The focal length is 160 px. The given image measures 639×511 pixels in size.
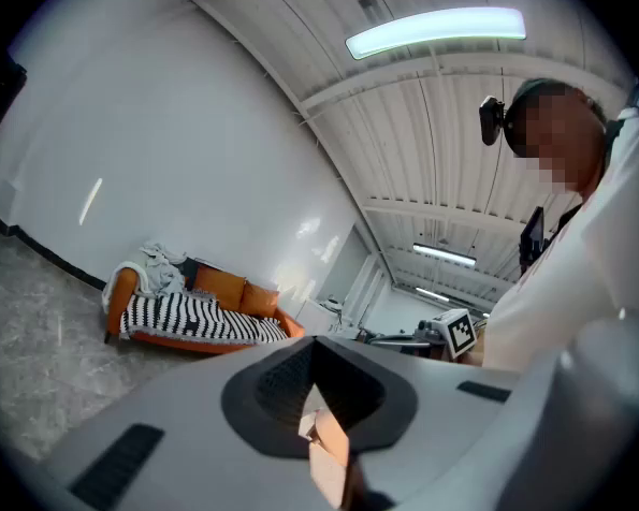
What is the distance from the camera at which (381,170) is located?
2079 millimetres

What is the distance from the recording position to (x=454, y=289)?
4.109m

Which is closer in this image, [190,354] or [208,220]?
[190,354]

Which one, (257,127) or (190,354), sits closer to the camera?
(190,354)

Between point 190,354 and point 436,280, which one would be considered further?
point 436,280

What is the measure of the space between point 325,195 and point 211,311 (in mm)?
2059

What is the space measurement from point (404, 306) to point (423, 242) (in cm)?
279.1

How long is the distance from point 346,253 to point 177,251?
2986mm

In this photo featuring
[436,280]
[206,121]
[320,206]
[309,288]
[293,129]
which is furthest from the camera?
[436,280]

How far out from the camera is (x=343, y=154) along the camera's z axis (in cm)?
208.9

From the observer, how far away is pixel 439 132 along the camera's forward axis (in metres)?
1.175

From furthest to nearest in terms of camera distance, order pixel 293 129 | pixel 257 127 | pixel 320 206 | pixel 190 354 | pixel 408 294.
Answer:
1. pixel 408 294
2. pixel 320 206
3. pixel 293 129
4. pixel 257 127
5. pixel 190 354

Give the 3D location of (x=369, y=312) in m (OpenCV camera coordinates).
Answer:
(1.652, 1.865, 4.996)

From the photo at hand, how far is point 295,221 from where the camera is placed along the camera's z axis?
2052 mm

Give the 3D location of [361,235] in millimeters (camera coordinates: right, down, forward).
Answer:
(973, -463, 3697)

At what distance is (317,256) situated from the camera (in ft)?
8.341

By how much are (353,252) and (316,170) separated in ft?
7.152

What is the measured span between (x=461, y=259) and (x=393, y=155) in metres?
2.044

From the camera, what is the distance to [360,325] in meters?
4.737

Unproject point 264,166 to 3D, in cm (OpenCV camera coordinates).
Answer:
(-57.3, -94.6, 154.4)

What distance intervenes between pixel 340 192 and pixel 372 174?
0.572 m

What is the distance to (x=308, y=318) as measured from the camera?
2445mm

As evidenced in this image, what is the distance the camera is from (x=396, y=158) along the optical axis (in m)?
1.777
